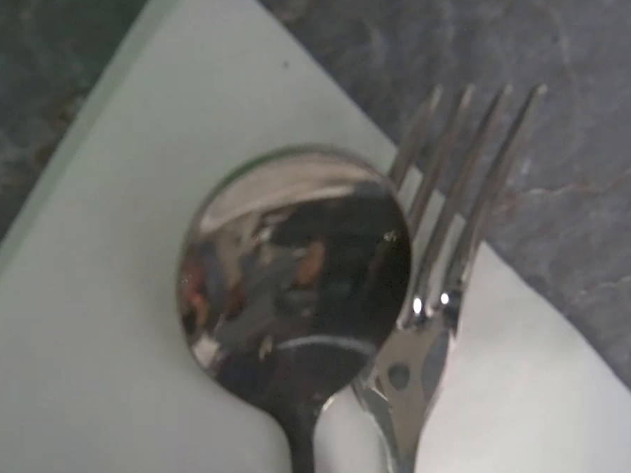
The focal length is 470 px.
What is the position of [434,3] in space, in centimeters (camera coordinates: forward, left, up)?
(7.3, -1.7, 3.1)

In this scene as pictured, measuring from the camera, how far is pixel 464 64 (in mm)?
77

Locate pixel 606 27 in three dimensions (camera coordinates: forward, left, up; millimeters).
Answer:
(82, -47, 31)

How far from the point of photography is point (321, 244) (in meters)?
0.070

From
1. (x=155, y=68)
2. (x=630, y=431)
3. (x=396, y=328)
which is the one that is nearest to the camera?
(x=155, y=68)

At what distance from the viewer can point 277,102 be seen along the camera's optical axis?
0.067 m

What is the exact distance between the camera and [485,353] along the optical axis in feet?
0.303

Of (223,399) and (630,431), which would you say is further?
(630,431)

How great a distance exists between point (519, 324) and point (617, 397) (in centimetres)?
3.8

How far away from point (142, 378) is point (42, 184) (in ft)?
0.102

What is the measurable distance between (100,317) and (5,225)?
17 mm

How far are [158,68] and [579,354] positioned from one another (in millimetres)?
95

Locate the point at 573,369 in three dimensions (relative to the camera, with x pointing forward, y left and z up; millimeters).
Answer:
(101, -54, -27)

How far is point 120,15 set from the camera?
62mm

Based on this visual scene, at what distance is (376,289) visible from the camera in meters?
0.074

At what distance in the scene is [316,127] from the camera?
7.0 cm

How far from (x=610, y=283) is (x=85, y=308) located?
99 millimetres

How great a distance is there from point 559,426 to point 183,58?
0.103 metres

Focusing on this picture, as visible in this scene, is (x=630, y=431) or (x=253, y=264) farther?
(x=630, y=431)

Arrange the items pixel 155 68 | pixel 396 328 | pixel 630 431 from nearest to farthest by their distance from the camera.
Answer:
1. pixel 155 68
2. pixel 396 328
3. pixel 630 431

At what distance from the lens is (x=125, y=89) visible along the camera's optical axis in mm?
62

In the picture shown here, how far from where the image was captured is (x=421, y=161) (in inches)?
3.08

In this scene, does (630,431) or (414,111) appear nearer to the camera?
(414,111)
